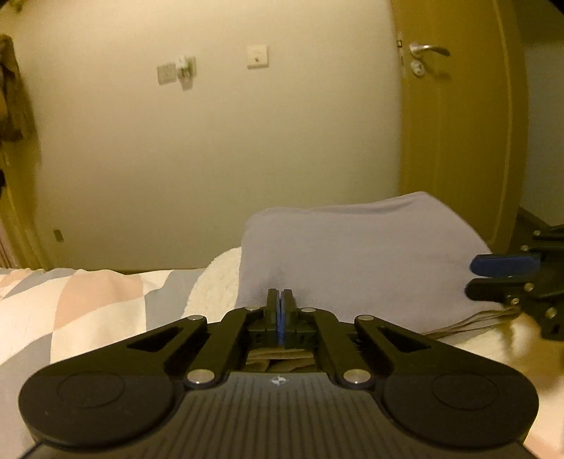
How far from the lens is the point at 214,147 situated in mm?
1056

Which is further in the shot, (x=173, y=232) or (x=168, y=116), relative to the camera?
(x=173, y=232)

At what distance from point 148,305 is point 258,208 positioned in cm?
92.8

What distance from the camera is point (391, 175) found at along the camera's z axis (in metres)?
1.11

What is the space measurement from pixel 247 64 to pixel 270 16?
24.1 cm

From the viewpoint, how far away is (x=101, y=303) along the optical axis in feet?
0.88

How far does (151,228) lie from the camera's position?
1236 mm

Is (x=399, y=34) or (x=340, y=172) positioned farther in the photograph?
(x=340, y=172)

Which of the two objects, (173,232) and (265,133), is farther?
(173,232)

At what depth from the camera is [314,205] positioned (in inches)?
46.72

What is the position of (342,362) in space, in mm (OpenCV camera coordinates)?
(17, 34, 66)

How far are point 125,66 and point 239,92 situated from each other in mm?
576

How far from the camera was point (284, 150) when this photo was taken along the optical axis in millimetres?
1066

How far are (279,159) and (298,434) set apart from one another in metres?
1.11

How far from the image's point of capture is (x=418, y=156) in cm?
76.7

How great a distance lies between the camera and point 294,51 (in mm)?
862

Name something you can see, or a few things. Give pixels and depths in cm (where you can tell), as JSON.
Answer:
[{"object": "folded grey-blue garment", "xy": [356, 254]}, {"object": "wooden door", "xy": [458, 124], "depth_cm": 72.9}, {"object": "cream wall", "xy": [212, 141], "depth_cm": 104.2}, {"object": "cream fleece", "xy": [219, 279]}]

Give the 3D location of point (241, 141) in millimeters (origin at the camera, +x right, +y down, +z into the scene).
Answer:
(-168, -409, 1046)
